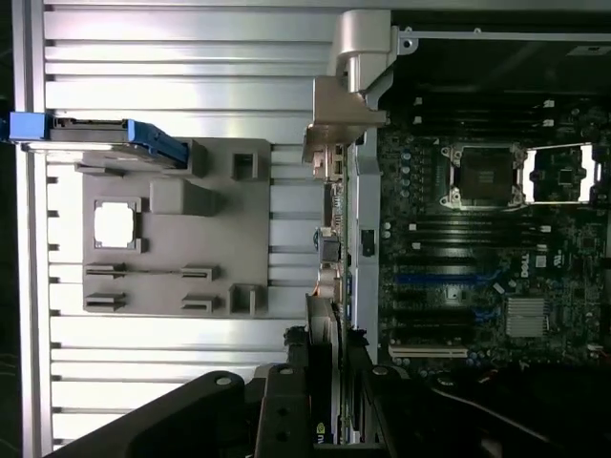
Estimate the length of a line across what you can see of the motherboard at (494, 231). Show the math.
Real size ≈ 31.0 cm
Edge pixels: (494, 94), (494, 366)
Size in the image = 366 − 94 = 272 px
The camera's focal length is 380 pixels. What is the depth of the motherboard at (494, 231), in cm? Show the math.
Depth = focal length × real size ÷ size in the image = 380 × 31.0 ÷ 272 = 43.3 cm
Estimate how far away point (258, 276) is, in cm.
44.4
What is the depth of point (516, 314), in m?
0.425
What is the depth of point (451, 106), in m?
0.417
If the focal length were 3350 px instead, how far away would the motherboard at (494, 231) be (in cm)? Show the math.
Depth = focal length × real size ÷ size in the image = 3350 × 31.0 ÷ 272 = 381.8 cm
